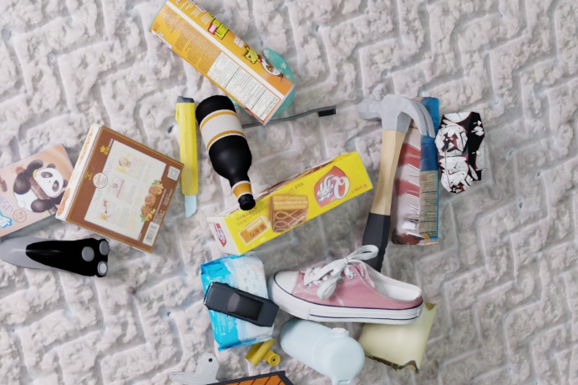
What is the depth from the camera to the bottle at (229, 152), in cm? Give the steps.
Opposite edges: (210, 96), (248, 210)
True span parallel to the image plane ≈ 17.2 cm
Span in pixels = √((248 - 210)² + (210 - 96)²) = 120 px
Focal length ≈ 770 px
Distance from the camera = focal length · true span / span in pixels = 770 · 17.2 / 120 = 110.4 cm
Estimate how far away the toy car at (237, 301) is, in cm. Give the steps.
Opposite edges: (205, 293), (276, 316)
True span parallel to the image plane ≈ 10.9 cm
Span in pixels = √((276 - 205)² + (316 - 293)²) = 75 px
Distance from the camera = focal length · true span / span in pixels = 770 · 10.9 / 75 = 111.9 cm
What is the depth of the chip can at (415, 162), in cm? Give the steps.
Opposite edges: (422, 97), (419, 245)
True span parallel to the image plane ≈ 23.4 cm
Span in pixels = √((422 - 419)² + (245 - 97)²) = 148 px
Distance from the camera = focal length · true span / span in pixels = 770 · 23.4 / 148 = 121.7 cm
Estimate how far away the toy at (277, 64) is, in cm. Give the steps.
Opposite edges: (272, 48), (239, 110)
True span parallel to the image plane ≈ 10.6 cm
Span in pixels = √((272 - 239)² + (110 - 48)²) = 70 px
Distance from the camera = focal length · true span / span in pixels = 770 · 10.6 / 70 = 116.6 cm
